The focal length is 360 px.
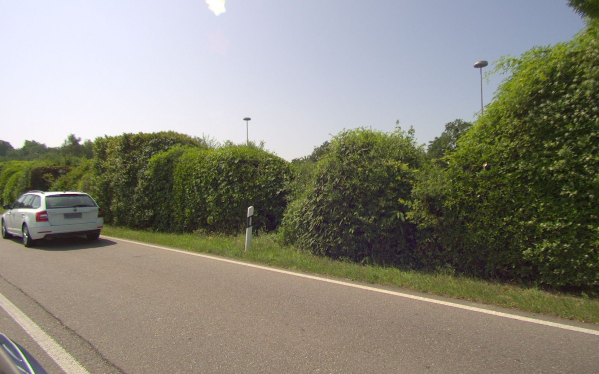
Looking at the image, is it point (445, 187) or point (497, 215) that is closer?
point (497, 215)

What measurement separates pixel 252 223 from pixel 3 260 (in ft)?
17.8

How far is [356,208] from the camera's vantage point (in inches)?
265

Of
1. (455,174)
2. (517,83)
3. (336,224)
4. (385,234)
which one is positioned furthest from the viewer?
(336,224)

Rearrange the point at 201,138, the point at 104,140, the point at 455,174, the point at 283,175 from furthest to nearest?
the point at 104,140 > the point at 201,138 > the point at 283,175 > the point at 455,174

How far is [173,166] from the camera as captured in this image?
38.5 ft

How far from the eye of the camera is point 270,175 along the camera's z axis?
981 centimetres

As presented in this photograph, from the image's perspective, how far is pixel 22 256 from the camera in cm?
855

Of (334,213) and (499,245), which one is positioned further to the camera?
(334,213)

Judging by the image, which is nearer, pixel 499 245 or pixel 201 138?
pixel 499 245

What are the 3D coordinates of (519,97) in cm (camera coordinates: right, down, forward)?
(320, -127, 511)

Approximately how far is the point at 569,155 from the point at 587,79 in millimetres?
933

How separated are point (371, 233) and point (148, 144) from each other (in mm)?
9168

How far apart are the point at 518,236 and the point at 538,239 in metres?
0.23

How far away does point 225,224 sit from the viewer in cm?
1213

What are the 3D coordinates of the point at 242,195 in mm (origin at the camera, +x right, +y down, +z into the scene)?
(-1545, 216, 9804)

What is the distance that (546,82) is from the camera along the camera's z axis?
184 inches

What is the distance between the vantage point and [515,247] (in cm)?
507

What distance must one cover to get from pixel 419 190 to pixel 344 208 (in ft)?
5.03

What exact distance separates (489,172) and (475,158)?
0.33 m

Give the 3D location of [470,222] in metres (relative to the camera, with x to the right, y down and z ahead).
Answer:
(2.57, 0.51, 5.33)

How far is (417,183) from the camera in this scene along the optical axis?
6.11m

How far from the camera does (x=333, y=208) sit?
22.8 ft
